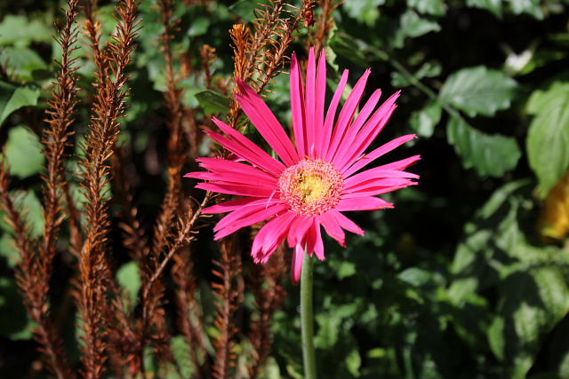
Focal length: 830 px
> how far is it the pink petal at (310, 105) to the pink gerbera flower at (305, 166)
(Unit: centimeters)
Roughly 2.9 cm in a straight line.
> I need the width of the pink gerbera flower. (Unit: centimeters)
Close to 8.8 cm.
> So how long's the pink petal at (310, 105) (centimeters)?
4.2 cm end to end.
